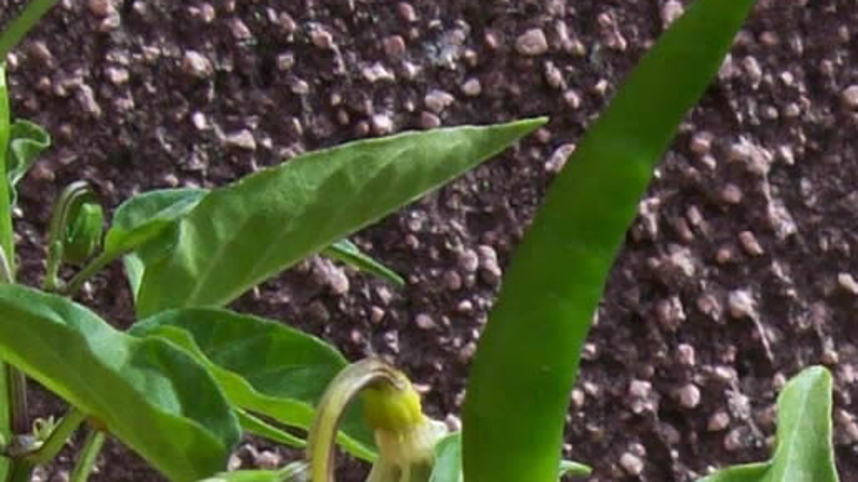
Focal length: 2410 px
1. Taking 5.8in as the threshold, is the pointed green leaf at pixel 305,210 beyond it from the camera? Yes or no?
Yes.
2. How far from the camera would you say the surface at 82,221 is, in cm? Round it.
Roughly 28cm.
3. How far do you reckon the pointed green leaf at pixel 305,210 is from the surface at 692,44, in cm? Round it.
Roughly 7cm.
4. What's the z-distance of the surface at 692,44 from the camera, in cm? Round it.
Roughly 19cm.
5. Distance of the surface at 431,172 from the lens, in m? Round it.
Roughly 0.25m.
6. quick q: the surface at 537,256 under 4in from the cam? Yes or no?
No.
